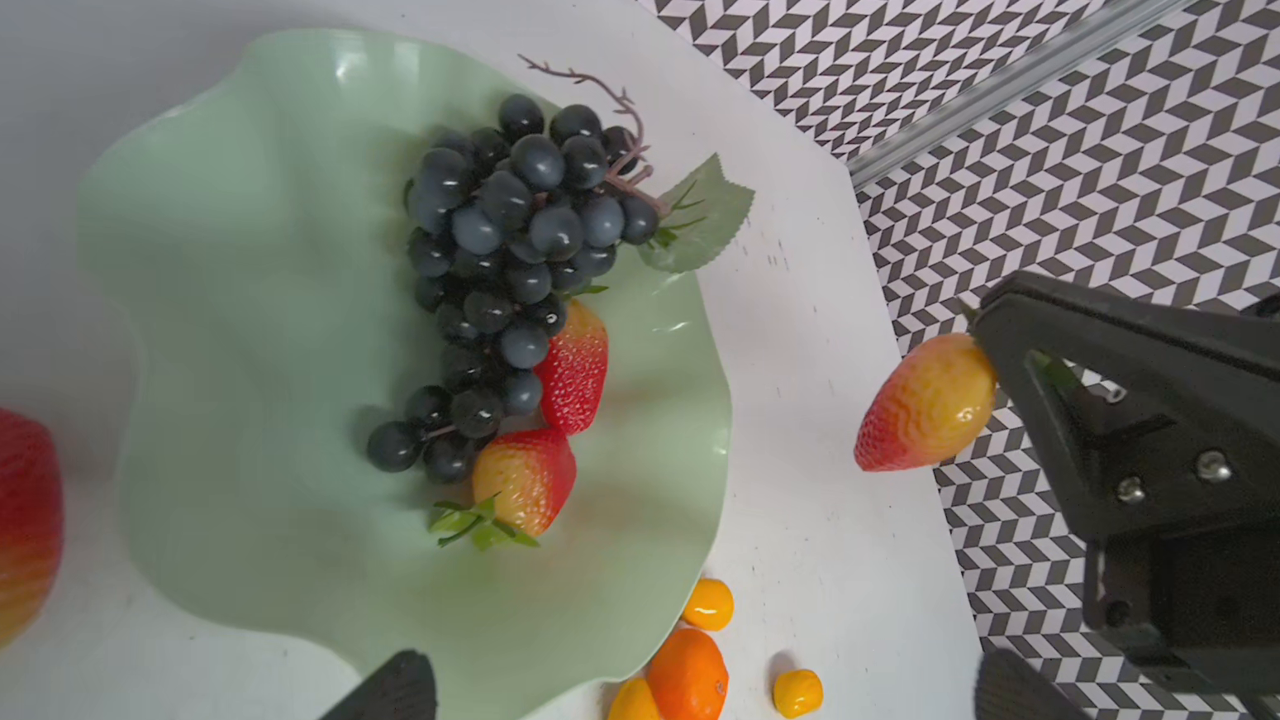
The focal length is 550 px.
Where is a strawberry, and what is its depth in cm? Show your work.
Pixel: (928, 401)
Endpoints: (883, 471), (978, 347)
Size in pixels = √((978 − 883)² + (471 − 347)²) = 156 px
Real size ≈ 5.0 cm
Distance = focal length × real size / size in pixels = 550 × 5.0 / 156 = 17.6 cm
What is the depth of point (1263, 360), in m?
0.136
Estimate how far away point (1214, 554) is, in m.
0.147
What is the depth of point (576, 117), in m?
0.208
